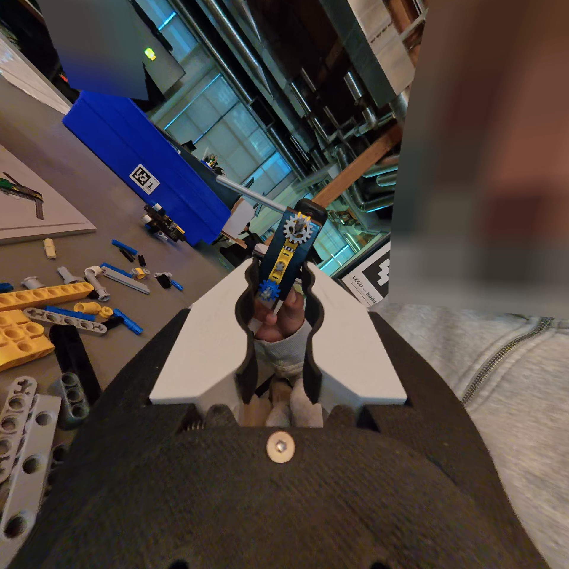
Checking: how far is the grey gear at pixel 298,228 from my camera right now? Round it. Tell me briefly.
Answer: The camera is 13 centimetres from the grey gear at pixel 298,228.
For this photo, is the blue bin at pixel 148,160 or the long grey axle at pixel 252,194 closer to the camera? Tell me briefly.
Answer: Pretty sure it's the long grey axle.
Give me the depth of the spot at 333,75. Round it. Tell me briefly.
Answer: Approximately 335 centimetres.
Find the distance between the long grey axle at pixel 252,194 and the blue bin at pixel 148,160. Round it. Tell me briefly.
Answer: They're about 37 centimetres apart.
